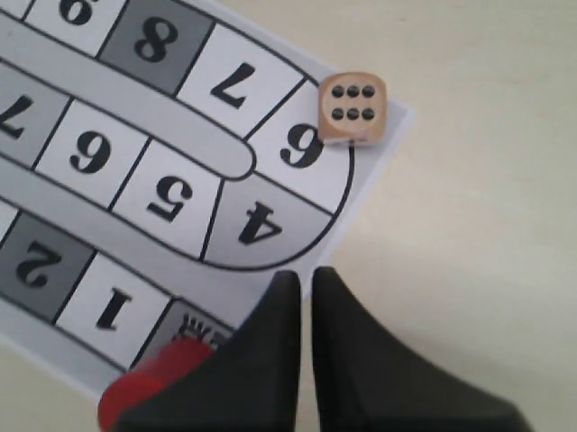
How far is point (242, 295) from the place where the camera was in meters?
0.223

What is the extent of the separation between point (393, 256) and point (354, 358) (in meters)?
0.151

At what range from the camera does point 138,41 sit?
0.231 meters

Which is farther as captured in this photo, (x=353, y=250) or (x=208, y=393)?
(x=353, y=250)

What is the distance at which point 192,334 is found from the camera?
0.225 m

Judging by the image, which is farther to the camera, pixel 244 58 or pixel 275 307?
pixel 244 58

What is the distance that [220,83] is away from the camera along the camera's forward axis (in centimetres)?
22.7

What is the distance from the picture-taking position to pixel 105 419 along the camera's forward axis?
173 millimetres

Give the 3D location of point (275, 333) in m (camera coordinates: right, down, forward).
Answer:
(-0.002, 0.025, 0.082)

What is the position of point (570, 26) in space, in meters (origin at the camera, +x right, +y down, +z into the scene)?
(0.134, -0.082, 0.213)

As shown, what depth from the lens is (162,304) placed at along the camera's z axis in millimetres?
227

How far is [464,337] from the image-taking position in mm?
213

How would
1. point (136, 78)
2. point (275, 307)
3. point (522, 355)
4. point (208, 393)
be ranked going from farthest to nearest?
point (136, 78), point (522, 355), point (275, 307), point (208, 393)

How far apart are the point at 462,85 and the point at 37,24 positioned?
0.723 ft

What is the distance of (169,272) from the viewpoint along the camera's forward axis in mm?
227

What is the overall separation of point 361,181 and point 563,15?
0.124 meters

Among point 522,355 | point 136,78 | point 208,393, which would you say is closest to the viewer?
point 208,393

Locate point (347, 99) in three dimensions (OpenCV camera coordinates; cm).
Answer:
(2.6, -4.3, 19.1)

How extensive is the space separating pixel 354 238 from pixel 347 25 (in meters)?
0.106

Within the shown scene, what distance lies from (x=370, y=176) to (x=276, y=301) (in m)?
0.135

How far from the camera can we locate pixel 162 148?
0.229 m

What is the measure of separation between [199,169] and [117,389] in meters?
0.106

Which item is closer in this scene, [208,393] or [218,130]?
[208,393]
